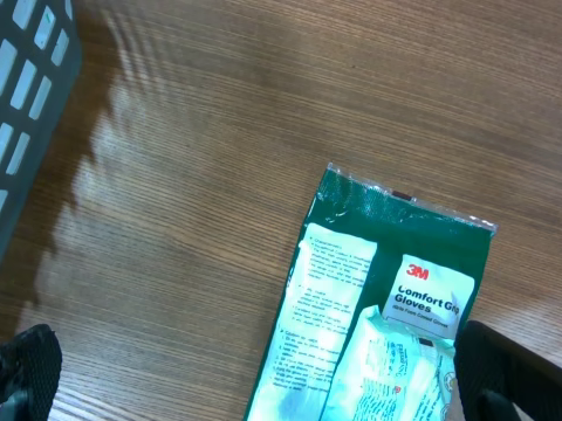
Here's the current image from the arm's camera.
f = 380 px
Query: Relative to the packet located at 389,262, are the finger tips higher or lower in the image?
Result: Lower
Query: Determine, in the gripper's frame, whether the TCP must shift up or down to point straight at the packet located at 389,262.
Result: Down
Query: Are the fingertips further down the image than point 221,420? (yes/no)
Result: No
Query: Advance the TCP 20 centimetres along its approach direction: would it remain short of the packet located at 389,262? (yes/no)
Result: No
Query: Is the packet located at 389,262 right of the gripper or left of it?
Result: Right
